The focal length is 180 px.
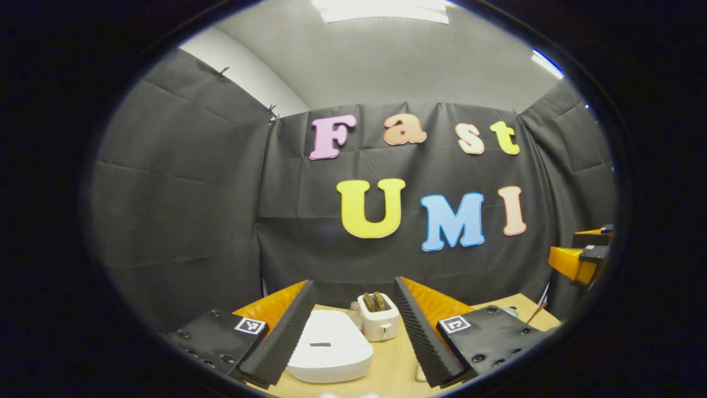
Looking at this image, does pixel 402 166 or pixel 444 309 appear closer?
pixel 444 309

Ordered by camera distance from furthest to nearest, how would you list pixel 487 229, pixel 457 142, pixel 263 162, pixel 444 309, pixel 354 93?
pixel 354 93
pixel 263 162
pixel 457 142
pixel 487 229
pixel 444 309

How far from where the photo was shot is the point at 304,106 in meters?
2.178

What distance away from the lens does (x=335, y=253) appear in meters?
0.893

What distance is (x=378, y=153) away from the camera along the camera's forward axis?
3.118 feet

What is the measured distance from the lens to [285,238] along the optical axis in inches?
37.00

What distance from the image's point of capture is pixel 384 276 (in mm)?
837

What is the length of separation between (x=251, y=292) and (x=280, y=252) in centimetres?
35.6

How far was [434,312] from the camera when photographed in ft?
0.271

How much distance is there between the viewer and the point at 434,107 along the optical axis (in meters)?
0.940

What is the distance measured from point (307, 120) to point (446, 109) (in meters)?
0.977

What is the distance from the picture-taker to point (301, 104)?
209.9 cm

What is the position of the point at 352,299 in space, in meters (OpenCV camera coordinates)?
(-0.005, 0.612, 0.845)

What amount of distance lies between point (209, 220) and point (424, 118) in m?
1.394

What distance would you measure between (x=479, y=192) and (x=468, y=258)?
0.419 metres

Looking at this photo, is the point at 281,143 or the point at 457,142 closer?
the point at 457,142

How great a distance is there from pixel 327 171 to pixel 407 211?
51.3 centimetres

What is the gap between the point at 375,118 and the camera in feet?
3.284

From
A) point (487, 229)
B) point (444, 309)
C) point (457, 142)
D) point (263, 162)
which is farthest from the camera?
point (263, 162)

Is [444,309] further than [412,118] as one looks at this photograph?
No

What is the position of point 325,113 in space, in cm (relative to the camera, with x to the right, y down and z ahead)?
(-19.8, -71.8, 108.9)

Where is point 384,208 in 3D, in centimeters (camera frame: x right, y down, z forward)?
(16.0, 3.3, 89.6)

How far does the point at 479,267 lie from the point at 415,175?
0.696 metres
